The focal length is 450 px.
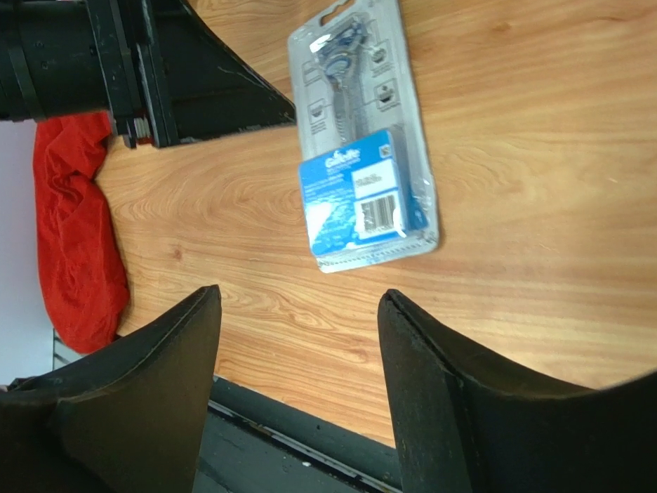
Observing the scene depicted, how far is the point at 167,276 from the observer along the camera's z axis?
50.1 centimetres

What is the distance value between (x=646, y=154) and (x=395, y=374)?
17.6 cm

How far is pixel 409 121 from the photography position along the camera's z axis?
0.961 ft

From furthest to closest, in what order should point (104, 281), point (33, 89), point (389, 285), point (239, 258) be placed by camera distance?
point (104, 281) > point (239, 258) > point (389, 285) > point (33, 89)

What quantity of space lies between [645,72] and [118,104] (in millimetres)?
248

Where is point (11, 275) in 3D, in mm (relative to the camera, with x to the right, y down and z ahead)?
(-521, 48, 704)

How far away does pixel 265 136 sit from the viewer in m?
0.390

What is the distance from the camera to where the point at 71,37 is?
0.209 m

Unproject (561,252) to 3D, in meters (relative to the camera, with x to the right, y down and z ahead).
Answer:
(0.119, 0.003, 0.238)

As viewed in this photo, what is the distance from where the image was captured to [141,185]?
544mm

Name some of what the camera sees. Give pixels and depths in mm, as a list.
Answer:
- pack (363, 153): 296 mm

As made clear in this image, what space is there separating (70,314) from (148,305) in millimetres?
203

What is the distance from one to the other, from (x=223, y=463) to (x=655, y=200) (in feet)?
1.301

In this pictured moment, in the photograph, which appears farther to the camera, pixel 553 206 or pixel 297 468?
pixel 297 468

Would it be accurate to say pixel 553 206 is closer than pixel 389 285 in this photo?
Yes

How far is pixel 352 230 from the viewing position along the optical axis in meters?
0.304

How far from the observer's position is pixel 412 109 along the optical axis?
0.292 meters

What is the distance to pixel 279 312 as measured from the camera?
379 mm
